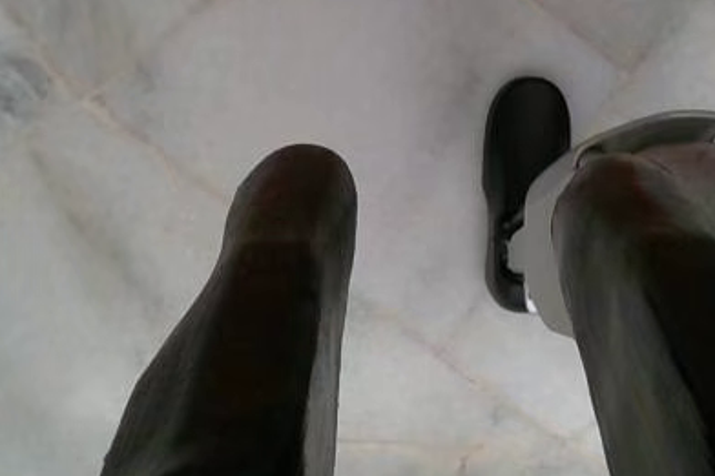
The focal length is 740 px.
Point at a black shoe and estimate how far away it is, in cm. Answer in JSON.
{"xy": [529, 126], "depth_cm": 61.6}
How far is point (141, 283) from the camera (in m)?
0.68
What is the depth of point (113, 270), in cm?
67.9
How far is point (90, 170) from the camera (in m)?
0.67
